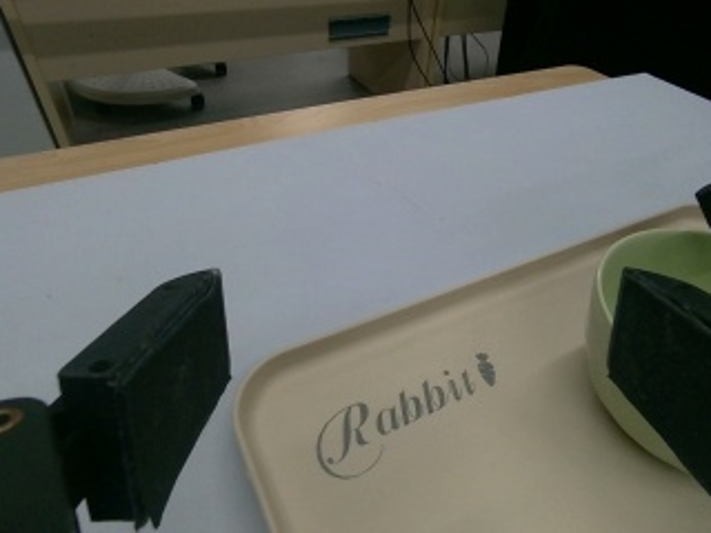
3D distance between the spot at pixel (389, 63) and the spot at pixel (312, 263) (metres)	1.591
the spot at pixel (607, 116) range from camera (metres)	0.493
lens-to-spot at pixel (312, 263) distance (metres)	0.303
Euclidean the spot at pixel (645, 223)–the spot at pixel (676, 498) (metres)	0.200
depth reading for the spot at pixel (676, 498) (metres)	0.196
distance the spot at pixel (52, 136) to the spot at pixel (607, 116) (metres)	1.251
